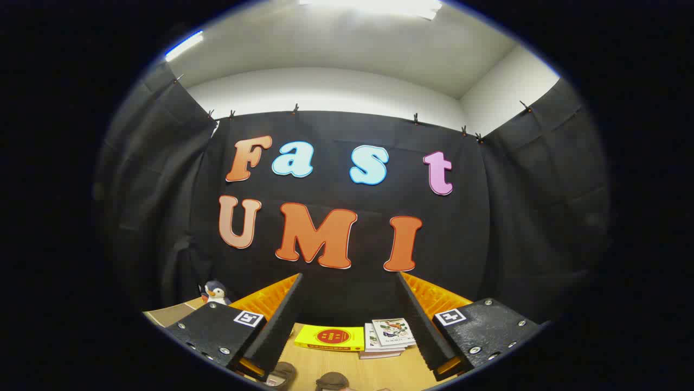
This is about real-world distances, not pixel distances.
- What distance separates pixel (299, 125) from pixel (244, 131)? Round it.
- 44 cm.
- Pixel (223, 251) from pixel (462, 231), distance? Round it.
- 141 cm.
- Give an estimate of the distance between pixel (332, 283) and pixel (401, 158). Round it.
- 85 cm.
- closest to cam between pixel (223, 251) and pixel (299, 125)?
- Pixel (223, 251).
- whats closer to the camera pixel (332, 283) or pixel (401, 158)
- Pixel (332, 283).
